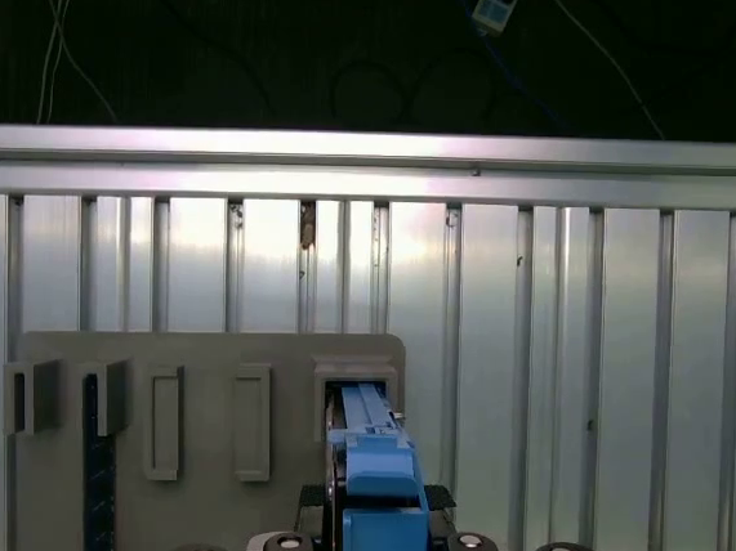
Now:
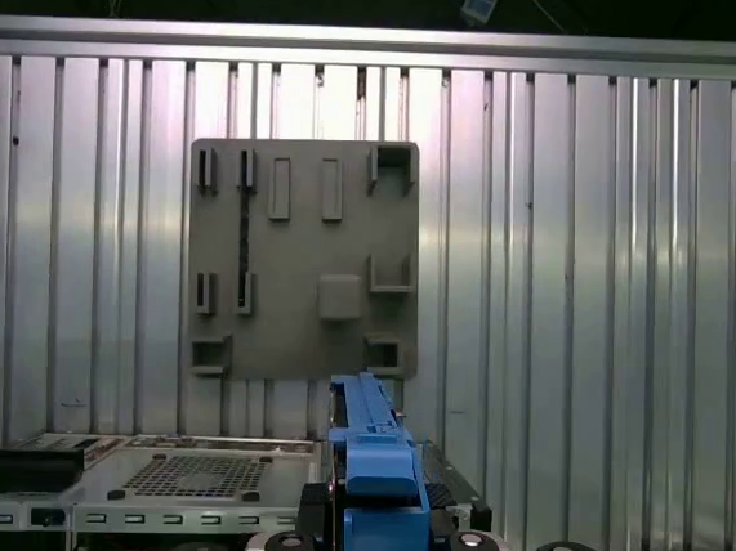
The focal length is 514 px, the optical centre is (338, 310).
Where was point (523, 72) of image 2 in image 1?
[585, 206]
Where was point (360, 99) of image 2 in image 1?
[306, 251]
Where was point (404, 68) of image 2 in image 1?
[380, 201]
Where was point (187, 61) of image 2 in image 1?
[10, 194]
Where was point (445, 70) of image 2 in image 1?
[451, 203]
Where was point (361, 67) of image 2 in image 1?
[307, 200]
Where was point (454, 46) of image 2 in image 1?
[465, 164]
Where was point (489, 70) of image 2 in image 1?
[526, 202]
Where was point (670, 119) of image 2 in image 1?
out of view
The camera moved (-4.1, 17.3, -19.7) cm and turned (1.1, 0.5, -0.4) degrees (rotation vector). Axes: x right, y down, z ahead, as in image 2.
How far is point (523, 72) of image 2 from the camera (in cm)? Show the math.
In image 1: (585, 206)
Lens distortion: small
Without the rotation = (585, 206) rotated by (-1.1, -0.5, 0.4) degrees = (579, 218)
Parallax in y = 218 - 72 = 146 px
Pixels from centre = 218 - 310 = -92 px
Depth = (focal length * move down - pixels from centre * move ahead) / parallax = (514 * 17.3 - (-92) * (-19.7)) / 146 = (8892.2 - 1812.4) / 146 = 7079.8 / 146 = 48.5 cm
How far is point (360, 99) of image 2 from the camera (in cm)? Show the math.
In image 1: (306, 251)
Lens distortion: small
Without the rotation = (306, 251) rotated by (-1.1, -0.5, 0.4) degrees = (302, 261)
Parallax in y = 261 - 99 = 162 px
Pixels from centre = 261 - 310 = -49 px
Depth = (focal length * move down - pixels from centre * move ahead) / parallax = (514 * 17.3 - (-49) * (-19.7)) / 162 = (8892.2 - 965.3) / 162 = 7926.9 / 162 = 48.9 cm
